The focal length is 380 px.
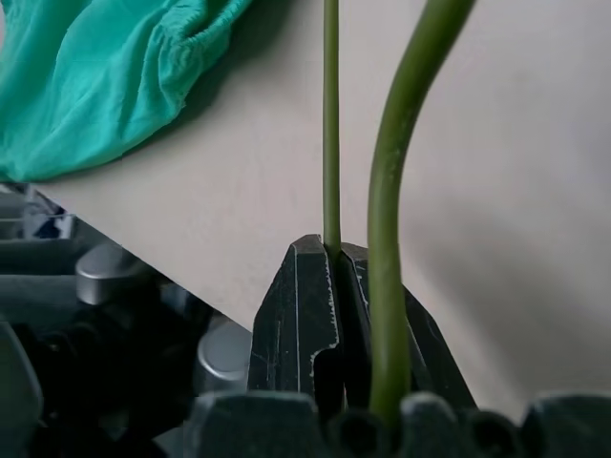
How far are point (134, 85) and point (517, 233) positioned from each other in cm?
21.2

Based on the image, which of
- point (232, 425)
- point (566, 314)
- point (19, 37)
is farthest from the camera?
point (19, 37)

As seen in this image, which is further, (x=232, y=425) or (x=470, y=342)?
(x=470, y=342)

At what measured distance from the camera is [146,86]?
20.2cm

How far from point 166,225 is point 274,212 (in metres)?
0.080

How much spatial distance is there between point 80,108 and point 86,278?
260 millimetres

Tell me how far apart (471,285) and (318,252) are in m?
0.081

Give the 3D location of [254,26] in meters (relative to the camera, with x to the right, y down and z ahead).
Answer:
(-0.024, -0.099, 0.182)

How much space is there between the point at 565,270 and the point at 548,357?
0.029 metres

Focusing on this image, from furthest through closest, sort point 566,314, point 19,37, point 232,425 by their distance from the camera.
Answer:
point 19,37 → point 566,314 → point 232,425

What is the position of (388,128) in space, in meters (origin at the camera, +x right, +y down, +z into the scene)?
(0.013, -0.015, 0.057)

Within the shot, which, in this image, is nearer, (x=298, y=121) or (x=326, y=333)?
(x=326, y=333)

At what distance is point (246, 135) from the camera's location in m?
0.187

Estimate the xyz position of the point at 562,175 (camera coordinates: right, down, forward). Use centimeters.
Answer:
(8.3, -1.7, 12.0)

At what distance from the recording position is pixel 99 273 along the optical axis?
43.9cm

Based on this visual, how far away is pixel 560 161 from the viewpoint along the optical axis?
0.120 metres

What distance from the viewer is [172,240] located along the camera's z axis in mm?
221

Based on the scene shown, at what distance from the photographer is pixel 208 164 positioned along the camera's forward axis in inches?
7.96

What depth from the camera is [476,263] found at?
0.434 ft

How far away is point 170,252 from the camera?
0.222 meters

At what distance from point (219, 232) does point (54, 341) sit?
9.54 inches

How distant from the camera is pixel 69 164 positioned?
265mm

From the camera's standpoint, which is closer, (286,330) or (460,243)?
(286,330)
